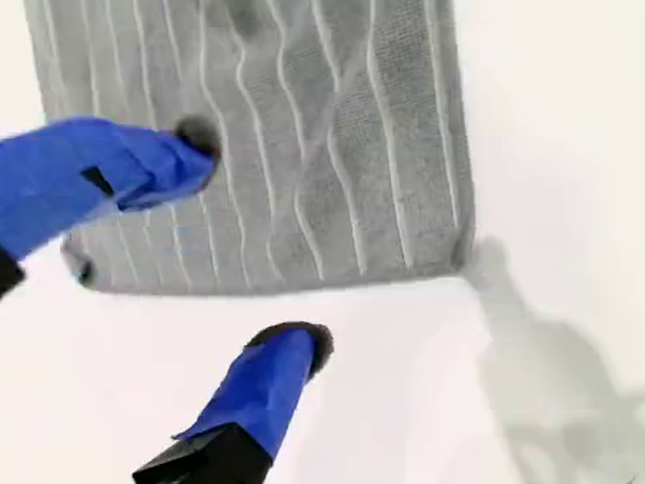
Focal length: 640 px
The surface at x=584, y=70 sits 20.5 cm from the camera.
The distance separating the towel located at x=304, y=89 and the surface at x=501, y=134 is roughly 9.2 cm.
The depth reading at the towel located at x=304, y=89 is 27.8 cm.
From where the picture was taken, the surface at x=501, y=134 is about 22.5 cm away.
